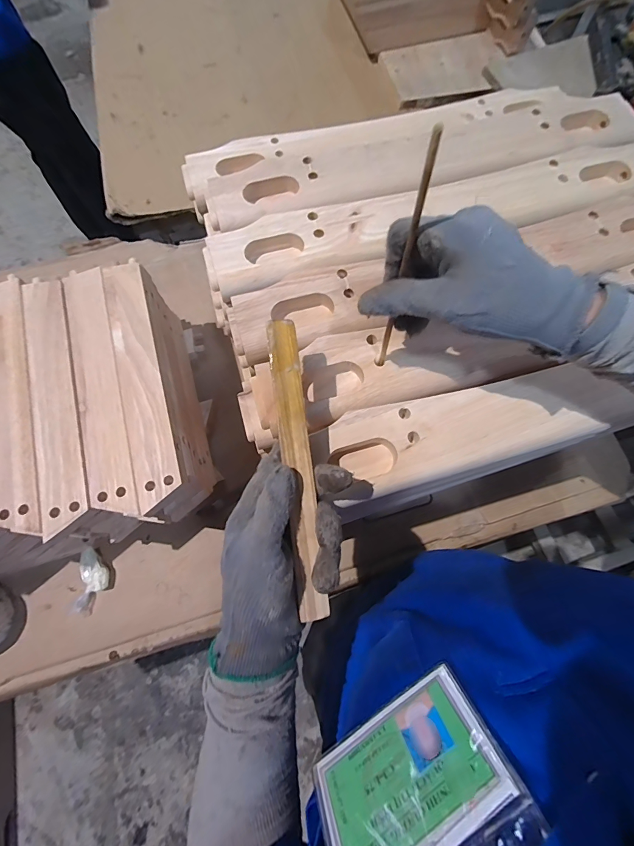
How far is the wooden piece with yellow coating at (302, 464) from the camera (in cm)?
26.9
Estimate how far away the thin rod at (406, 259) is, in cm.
25.1
